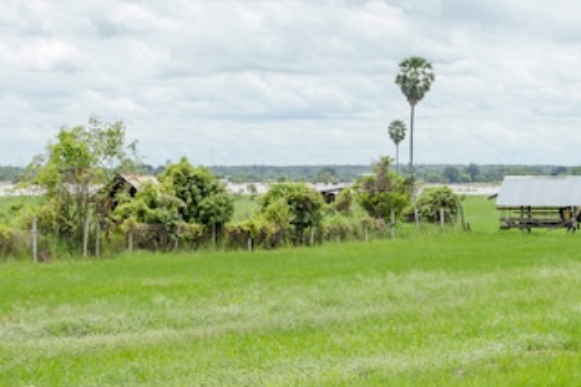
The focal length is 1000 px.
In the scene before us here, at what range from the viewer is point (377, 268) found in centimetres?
3646

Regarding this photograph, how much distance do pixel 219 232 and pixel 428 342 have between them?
32.1 metres

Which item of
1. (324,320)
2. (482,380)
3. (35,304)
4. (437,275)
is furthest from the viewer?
(437,275)

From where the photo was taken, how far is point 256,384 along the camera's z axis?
555 inches

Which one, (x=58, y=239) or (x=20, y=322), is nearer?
(x=20, y=322)

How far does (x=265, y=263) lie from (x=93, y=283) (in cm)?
941

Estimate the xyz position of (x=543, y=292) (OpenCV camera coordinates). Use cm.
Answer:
(684, 267, 2687)

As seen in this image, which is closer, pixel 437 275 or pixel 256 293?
pixel 256 293

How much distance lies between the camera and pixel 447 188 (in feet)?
232

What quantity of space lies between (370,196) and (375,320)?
147ft

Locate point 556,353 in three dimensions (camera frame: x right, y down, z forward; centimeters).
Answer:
(430, 259, 1611)

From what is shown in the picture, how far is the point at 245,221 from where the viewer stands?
50626 millimetres

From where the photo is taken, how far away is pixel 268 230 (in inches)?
1971

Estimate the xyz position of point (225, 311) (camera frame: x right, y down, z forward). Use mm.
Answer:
(-1493, 2732, 23458)

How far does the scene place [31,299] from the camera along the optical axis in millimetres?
26920

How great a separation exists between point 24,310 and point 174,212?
22908 mm

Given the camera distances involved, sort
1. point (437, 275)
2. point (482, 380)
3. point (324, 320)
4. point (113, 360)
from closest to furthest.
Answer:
point (482, 380) → point (113, 360) → point (324, 320) → point (437, 275)

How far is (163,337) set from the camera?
19.8m

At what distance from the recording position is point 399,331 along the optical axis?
19.3 meters

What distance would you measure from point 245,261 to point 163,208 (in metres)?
7.99

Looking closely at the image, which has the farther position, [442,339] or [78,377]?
[442,339]

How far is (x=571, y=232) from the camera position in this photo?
66709 mm

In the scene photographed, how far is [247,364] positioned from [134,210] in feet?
104
